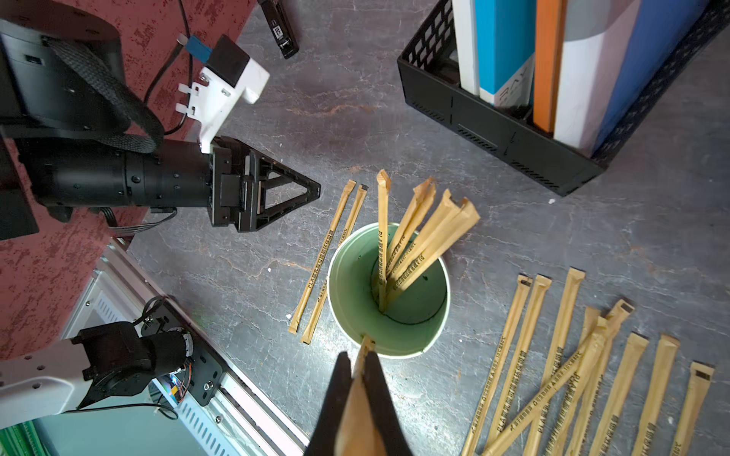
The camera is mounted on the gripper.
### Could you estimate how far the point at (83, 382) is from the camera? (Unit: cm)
29.2 centimeters.

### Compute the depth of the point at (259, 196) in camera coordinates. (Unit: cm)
22.8 centimeters.

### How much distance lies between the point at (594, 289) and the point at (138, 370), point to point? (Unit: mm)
584 millimeters.

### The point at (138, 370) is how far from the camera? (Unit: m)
0.344 meters.

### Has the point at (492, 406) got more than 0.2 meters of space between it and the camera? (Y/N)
Y.

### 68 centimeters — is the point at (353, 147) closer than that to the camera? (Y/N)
Y.

